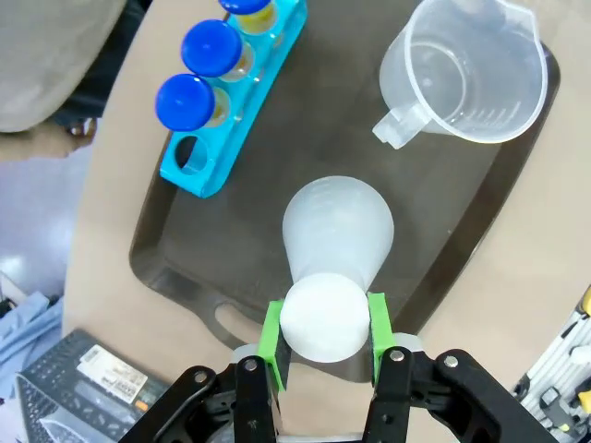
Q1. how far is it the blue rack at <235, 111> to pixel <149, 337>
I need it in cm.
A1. Roughly 29.4 cm.

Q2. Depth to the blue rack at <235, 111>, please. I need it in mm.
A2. Roughly 226 mm.

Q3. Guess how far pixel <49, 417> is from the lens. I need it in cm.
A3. Roughly 29.1 cm.

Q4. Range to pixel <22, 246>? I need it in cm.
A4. Roughly 140.6 cm.

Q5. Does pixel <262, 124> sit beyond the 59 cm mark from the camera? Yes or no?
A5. No.

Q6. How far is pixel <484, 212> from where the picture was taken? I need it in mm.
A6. Roughly 271 mm.

